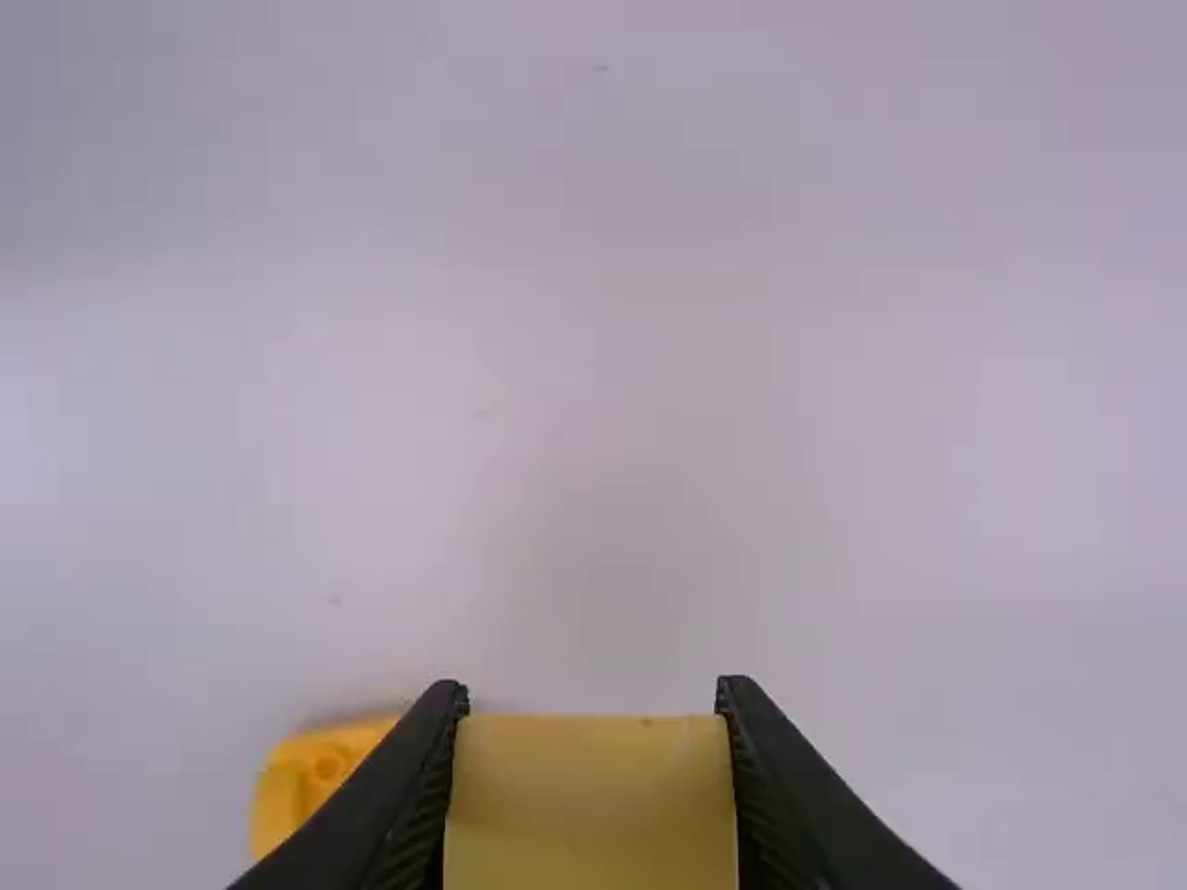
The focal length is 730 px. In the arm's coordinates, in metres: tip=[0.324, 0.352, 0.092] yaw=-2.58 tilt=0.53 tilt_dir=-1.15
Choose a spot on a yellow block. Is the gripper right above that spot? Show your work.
Yellow block: pixel (594, 818)
Going straight down, the gripper lands at: (601, 720)
Error right in the picture ≈ -0.003 m
Error up in the picture ≈ -0.004 m
Picture right, in the arm's axes = (cos(yaw), sin(yaw)) = (cos(-2.58), sin(-2.58)) = (-0.846, -0.533)
Picture up, in the arm's axes = (-sin(yaw), cos(yaw)) = (0.533, -0.846)
Move = error right × picture right + error up × picture up = -0.003 × (-0.846, -0.533) + (-0.004) × (0.533, -0.846) = (0.000, 0.005) m
New position = tip + move = (0.324, 0.352) + (0.000, 0.005) = (0.324, 0.357) m
Distance to move = √(0.000² + 0.005²) = 0.005 m
Lined up (within 0.02 m)? 0.005 < 0.02, so yes
